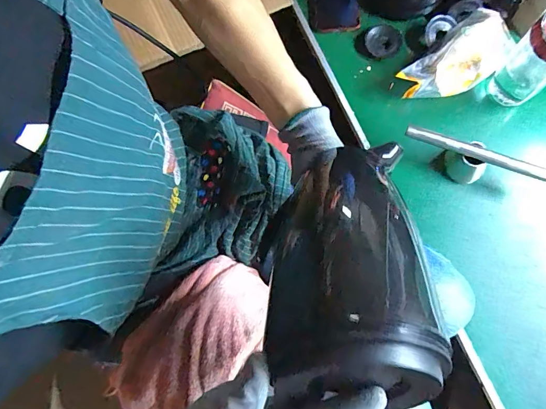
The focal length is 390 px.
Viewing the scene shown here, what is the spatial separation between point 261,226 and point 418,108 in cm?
30.9

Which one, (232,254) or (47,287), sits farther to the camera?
(232,254)

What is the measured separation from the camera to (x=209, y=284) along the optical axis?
0.517 meters

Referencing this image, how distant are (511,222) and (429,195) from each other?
0.127 m

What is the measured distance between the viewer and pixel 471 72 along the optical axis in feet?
1.794

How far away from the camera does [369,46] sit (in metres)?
0.600

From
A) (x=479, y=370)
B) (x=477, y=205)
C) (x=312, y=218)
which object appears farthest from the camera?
(x=477, y=205)

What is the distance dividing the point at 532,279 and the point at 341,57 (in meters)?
0.446

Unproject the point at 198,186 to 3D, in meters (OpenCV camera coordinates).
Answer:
(-0.084, -0.022, 0.467)

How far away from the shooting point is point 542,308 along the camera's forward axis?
511 mm

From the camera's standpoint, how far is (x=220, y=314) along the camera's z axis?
1.553 feet

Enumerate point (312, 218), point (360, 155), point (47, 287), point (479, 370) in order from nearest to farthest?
1. point (47, 287)
2. point (360, 155)
3. point (312, 218)
4. point (479, 370)

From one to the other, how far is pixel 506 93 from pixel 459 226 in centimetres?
22.1

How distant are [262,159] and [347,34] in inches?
10.90

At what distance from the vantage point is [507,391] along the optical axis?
0.505m

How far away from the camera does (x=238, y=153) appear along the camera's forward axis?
501mm

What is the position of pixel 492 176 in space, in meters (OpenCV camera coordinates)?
(0.333, -0.042, 0.546)

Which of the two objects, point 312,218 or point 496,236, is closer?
point 312,218

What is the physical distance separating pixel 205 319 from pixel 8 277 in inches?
9.86

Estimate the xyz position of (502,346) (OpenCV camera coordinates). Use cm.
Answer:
(31.8, 19.6, 51.1)

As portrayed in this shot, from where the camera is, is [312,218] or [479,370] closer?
[312,218]

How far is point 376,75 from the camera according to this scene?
602mm

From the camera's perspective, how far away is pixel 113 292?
32.8cm
